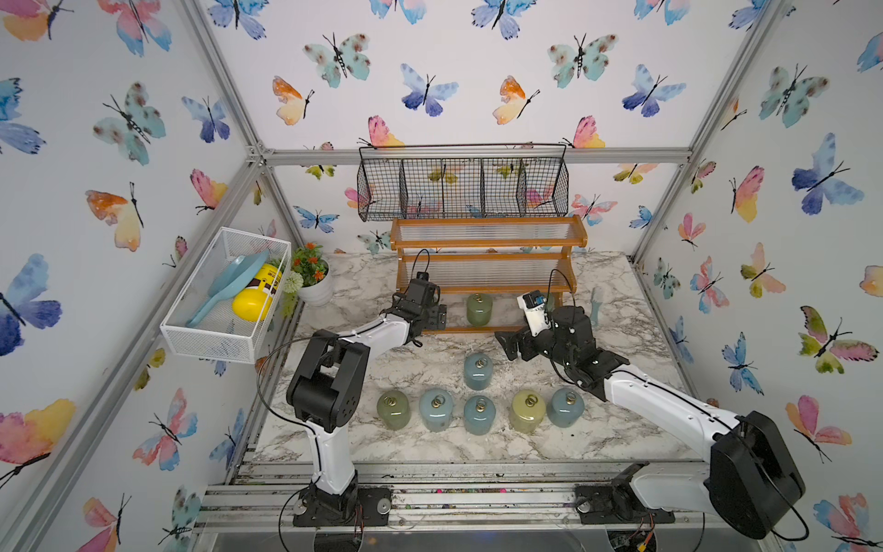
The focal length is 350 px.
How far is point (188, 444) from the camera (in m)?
0.72
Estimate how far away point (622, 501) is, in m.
0.66
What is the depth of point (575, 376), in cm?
62.5
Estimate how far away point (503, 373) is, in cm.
95.8
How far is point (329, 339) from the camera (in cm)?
53.8
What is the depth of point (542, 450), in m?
0.83
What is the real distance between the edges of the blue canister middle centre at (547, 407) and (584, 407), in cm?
8.6
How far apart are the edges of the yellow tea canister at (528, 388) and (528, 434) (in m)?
0.12
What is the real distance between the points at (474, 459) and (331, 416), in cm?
44.6
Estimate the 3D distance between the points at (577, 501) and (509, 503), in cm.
14.8
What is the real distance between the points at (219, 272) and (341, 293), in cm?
39.0
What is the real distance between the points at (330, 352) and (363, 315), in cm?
53.6
